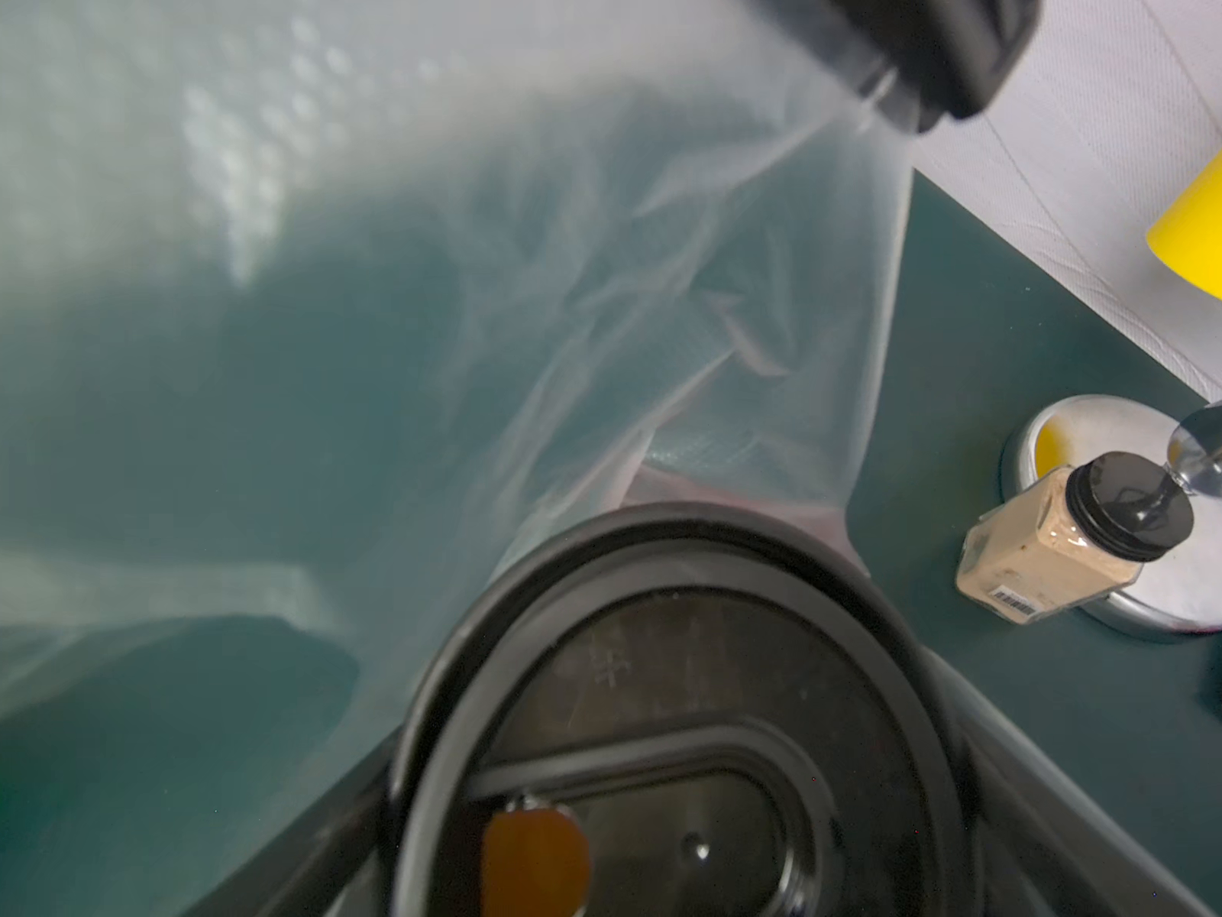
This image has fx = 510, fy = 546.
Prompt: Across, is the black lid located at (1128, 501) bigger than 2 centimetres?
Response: Yes

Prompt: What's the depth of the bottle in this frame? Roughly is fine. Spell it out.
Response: Twenty-four centimetres

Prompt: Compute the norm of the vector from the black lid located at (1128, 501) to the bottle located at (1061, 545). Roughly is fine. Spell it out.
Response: Three centimetres

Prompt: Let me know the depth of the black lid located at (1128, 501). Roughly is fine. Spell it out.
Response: Twenty-two centimetres

